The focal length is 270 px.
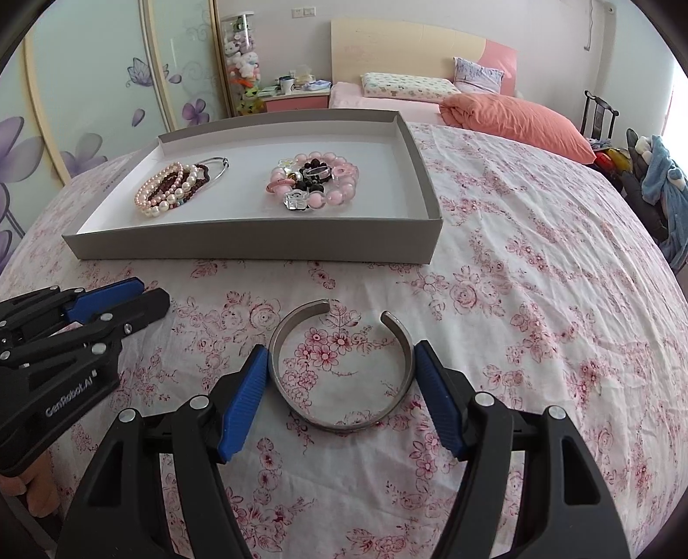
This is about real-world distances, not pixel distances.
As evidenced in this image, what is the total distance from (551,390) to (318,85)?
2.04 metres

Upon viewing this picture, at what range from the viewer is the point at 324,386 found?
115 mm

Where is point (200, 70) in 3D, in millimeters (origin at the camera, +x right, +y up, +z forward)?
(-993, 1452, 1228)

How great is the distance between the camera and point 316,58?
59.66 inches

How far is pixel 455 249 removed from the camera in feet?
0.55

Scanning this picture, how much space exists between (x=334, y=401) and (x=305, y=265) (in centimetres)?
8.2

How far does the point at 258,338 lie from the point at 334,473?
0.07 m

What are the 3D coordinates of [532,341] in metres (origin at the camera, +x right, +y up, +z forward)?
(0.107, -0.035, 0.122)

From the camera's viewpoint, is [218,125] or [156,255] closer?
[156,255]

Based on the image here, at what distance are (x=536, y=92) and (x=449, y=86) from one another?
1.08m

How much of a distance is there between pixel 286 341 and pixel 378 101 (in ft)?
5.27

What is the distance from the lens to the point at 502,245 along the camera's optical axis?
6.66 inches

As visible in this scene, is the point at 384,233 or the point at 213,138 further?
the point at 213,138

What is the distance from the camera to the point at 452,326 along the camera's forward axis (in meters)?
0.13

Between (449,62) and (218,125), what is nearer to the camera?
(218,125)

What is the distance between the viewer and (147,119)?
933 millimetres

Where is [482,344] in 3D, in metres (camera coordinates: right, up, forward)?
(0.072, -0.034, 0.124)

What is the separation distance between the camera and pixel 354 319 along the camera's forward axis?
13.6 centimetres

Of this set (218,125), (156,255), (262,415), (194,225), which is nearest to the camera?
(262,415)

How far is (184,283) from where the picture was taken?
0.15 m

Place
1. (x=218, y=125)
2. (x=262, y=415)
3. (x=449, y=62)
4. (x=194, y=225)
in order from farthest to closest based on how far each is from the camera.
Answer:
(x=449, y=62) → (x=218, y=125) → (x=194, y=225) → (x=262, y=415)

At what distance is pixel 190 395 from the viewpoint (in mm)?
109

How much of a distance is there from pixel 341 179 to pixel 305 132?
0.13 meters
